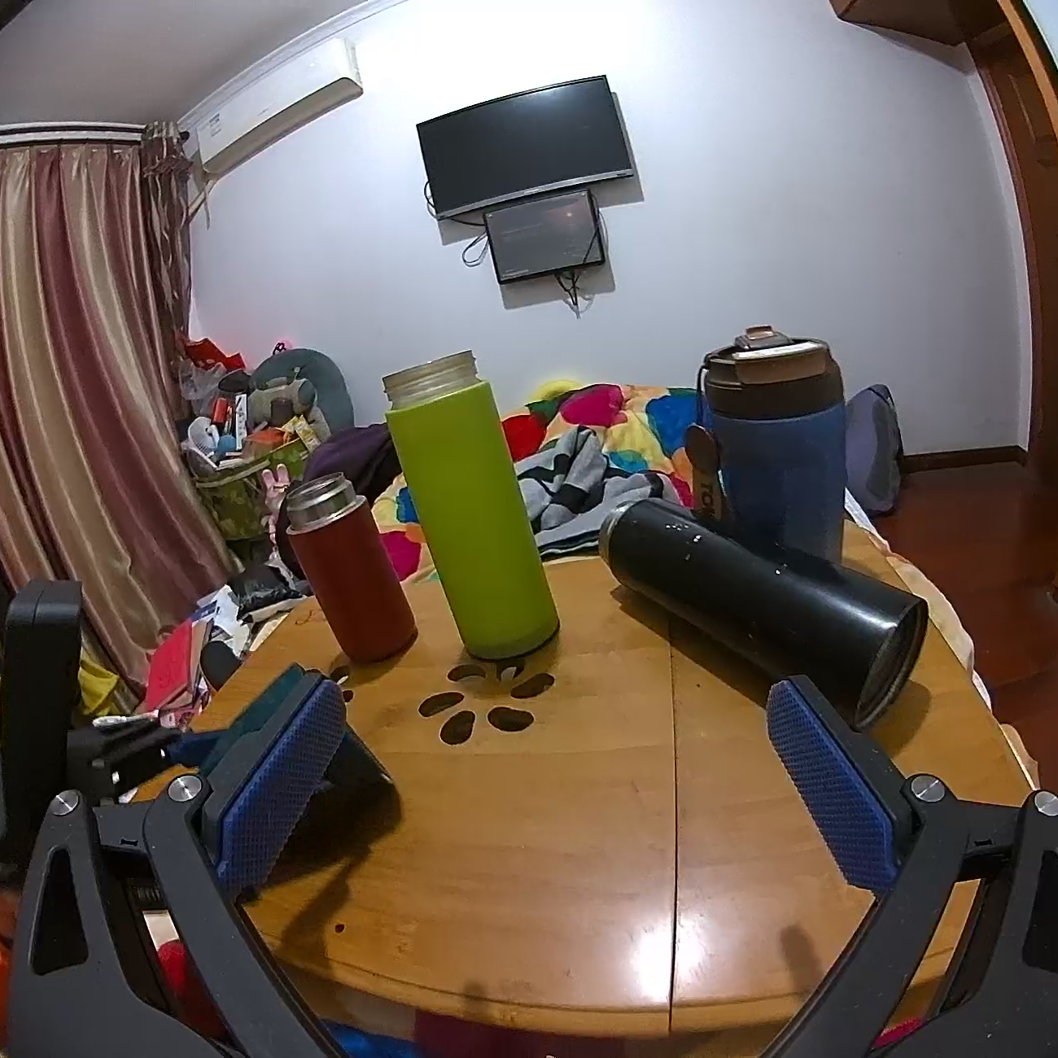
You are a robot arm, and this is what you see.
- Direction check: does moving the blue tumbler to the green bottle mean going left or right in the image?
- Left.
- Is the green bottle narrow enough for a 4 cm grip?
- No.
